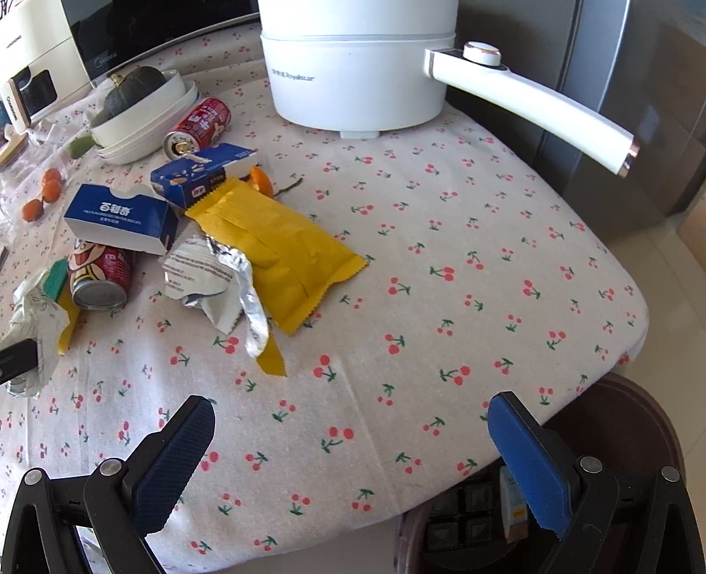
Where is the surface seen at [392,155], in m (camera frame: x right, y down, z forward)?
(0.040, -0.143, 0.303)

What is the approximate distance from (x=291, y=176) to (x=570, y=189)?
379 mm

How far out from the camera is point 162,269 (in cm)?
22.9

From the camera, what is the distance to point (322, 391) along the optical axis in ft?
0.57

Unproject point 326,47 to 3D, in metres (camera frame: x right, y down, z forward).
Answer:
(-0.025, -0.228, 0.230)

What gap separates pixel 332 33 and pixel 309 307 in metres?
0.24

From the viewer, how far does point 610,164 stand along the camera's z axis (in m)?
0.18

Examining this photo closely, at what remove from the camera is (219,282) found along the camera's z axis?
0.20 meters

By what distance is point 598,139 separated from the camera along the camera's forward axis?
0.585ft

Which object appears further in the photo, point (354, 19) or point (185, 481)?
point (354, 19)

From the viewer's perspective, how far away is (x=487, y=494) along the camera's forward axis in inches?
14.37

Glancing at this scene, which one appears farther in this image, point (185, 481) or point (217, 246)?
point (217, 246)

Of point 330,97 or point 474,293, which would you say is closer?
point 474,293

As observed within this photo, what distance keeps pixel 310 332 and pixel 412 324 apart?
63 mm

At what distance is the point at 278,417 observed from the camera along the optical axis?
0.17m

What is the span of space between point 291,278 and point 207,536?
0.17 m

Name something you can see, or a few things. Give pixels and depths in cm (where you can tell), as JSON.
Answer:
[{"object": "yellow wrapper", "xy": [283, 247], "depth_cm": 19.8}, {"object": "white electric pot", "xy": [358, 66], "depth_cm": 24.5}, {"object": "dark brown trash bin", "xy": [636, 442]}, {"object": "foil wrapper", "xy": [216, 278], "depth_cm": 19.7}]

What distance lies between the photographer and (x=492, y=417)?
10.3cm
